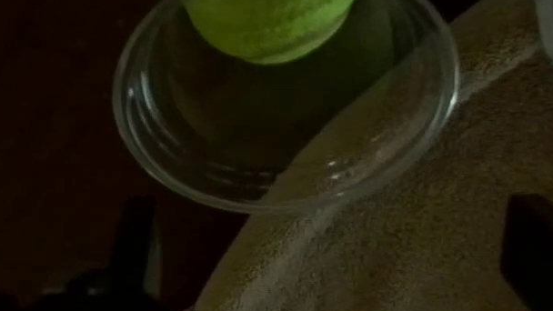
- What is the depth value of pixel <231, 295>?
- 15 inches
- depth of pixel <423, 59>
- 11 inches
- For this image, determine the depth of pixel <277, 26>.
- 8 inches
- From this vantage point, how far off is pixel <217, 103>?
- 12 inches
